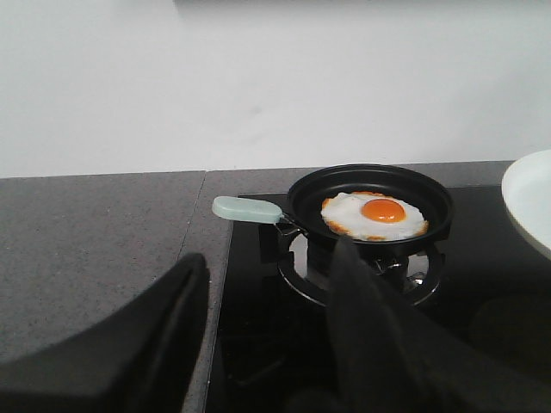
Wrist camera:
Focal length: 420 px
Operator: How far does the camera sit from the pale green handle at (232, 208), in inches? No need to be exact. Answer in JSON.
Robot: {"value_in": 14}
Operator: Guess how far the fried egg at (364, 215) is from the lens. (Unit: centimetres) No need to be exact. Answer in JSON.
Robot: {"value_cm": 43}
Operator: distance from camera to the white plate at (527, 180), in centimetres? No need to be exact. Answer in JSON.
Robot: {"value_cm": 40}
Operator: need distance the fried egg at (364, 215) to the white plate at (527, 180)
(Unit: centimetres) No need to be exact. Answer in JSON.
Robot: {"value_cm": 15}
